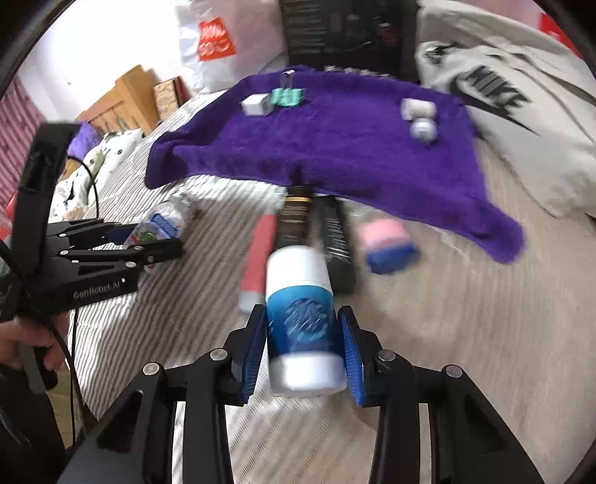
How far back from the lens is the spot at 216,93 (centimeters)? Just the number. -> 37.0
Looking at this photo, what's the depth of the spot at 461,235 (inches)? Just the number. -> 6.1
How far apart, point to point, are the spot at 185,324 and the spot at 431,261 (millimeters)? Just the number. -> 193
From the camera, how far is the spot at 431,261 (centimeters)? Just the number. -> 15.2
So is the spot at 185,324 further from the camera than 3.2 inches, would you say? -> Yes
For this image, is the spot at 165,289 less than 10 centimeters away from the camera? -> No
